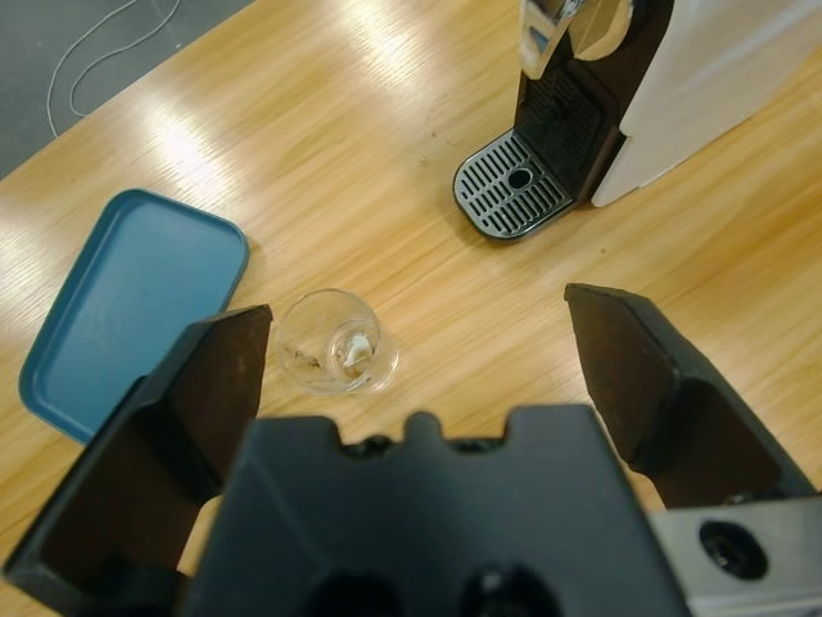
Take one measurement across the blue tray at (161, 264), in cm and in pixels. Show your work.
True size: about 24.3 cm
Opposite edges: (70, 434), (191, 208)
Apparent size = sqrt((191 - 70)^2 + (434 - 208)^2) = 256 px
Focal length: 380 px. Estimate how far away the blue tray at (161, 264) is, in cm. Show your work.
Distance from the camera = focal length * true size / apparent size = 380 * 24.3 / 256 = 36.1 cm
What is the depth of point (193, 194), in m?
0.384
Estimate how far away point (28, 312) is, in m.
0.384
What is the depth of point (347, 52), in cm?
38.9
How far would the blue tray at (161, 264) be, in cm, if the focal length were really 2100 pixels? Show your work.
Distance from the camera = focal length * true size / apparent size = 2100 * 24.3 / 256 = 199.3 cm
